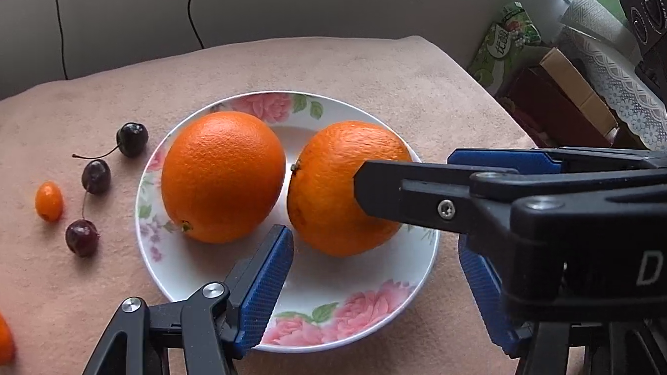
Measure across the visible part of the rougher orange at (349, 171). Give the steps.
True span ≈ 6.9 cm
Opposite edges: (334, 256), (359, 120)
Span in the image = √((359 − 334)² + (256 − 120)²) = 138 px
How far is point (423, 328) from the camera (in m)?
0.154
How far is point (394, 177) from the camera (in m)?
0.092
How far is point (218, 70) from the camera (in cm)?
26.7
